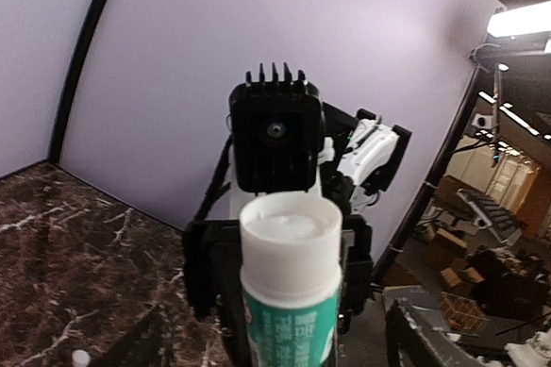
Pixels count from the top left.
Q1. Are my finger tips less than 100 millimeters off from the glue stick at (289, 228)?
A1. Yes

